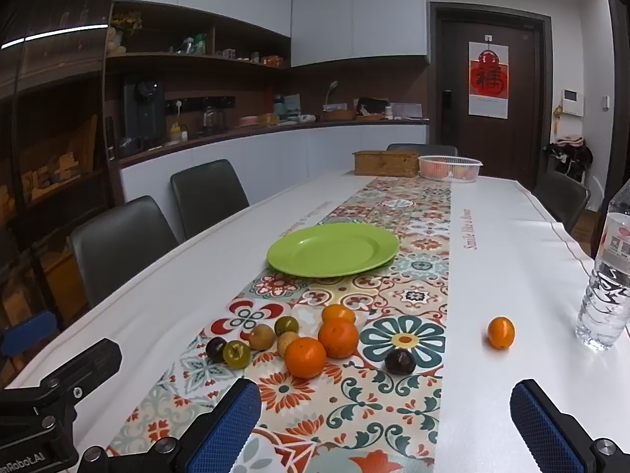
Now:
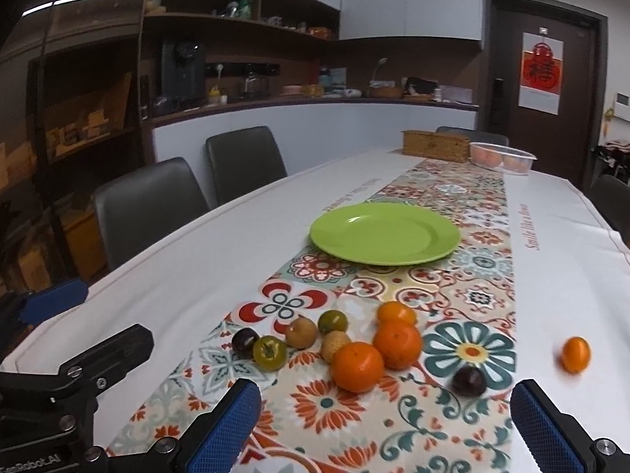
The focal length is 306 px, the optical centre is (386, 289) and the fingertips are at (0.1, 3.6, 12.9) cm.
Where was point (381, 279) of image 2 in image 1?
[328, 289]
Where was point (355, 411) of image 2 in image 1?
[306, 393]
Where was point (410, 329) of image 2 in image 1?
[347, 325]
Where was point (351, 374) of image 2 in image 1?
[299, 363]
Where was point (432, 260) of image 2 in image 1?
[372, 268]
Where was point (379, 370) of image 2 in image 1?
[321, 358]
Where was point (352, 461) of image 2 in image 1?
[304, 430]
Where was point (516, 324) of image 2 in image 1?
[447, 314]
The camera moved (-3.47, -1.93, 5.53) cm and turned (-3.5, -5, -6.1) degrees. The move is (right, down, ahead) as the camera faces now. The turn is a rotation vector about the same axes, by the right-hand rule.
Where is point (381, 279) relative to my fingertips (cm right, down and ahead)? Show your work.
Same point in image 1: (328, 289)
Lens distortion: small
With the camera's turn undone = (328, 289) rotated by (3.5, 5, 6.1) degrees = (356, 266)
Disparity in x = 356 − 381 = -25 px
Pixels from centre = 356 − 386 = -30 px
Depth = (focal length × move right − pixels from centre × move ahead) / disparity = (306 × (-3.47) − (-30) × 5.53) / (-25) = (-1061.82 − (-165.9)) / (-25) = -895.92 / (-25) = 35.8 cm
Right of the camera = (x − centre x) × depth / focal length = (381 − 386) × 35.8 / 306 = -0.6 cm
Down from the camera = (y − centre y) × depth / focal length = (279 − 289) × 35.8 / 306 = -1.2 cm
Offset = (right, down, depth) − fingertips = (-0.6, -1.2, 35.8) − (0.1, 3.6, 12.9) = (-0.7, -4.8, 22.9) cm
Between the fingers? no
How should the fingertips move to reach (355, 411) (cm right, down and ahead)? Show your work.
Same point in image 1: (306, 393)
Lens distortion: small
With the camera's turn undone = (306, 393) rotated by (3.5, 5, 6.1) degrees = (326, 363)
Disparity in y = 363 − 411 = -48 px
Pixels from centre = 363 − 289 = 74 px
Depth = (focal length × move down − pixels from centre × move ahead) / disparity = (306 × (-1.93) − 74 × 5.53) / (-48) = (-590.58 − 409.22) / (-48) = -999.8 / (-48) = 20.8 cm
Right of the camera ≈ -2.2 cm
Down from the camera ≈ 8.8 cm
Offset = (right, down, depth) − fingertips = (-2.2, 8.8, 20.8) − (0.1, 3.6, 12.9) = (-2.3, 5.2, 7.9) cm
Between the fingers? no
